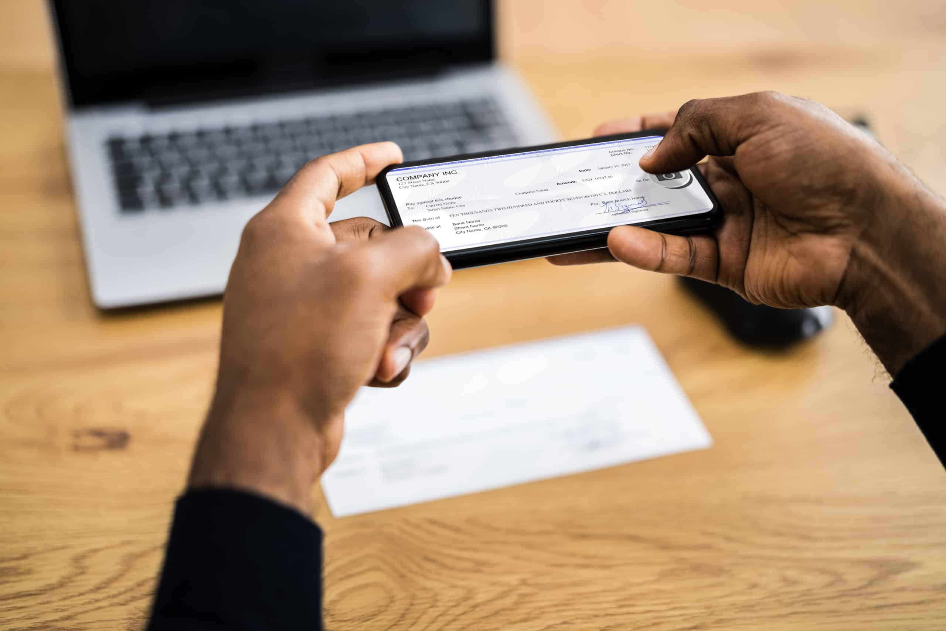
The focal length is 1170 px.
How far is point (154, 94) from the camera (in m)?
0.770
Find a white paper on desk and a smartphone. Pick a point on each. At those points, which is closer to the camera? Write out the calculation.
White paper on desk: pixel (512, 420), depth ≈ 62.7 cm
Smartphone: pixel (542, 199), depth ≈ 56.9 cm
Depths: 56.9 < 62.7
Closer to the camera: smartphone
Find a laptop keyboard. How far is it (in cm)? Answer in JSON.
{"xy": [289, 149], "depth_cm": 73.8}
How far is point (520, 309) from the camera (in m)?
0.692
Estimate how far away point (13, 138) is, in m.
0.779
